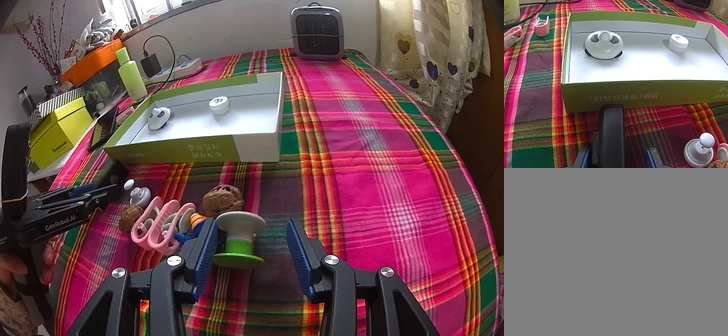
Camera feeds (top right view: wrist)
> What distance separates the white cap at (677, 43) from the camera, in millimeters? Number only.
212
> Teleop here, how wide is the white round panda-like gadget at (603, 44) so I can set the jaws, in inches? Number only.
1.8
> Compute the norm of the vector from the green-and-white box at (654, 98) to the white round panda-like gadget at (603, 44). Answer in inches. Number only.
3.5
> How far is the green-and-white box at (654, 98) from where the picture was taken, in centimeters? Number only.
15.0
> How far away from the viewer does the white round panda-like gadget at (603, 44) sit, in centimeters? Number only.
18.9
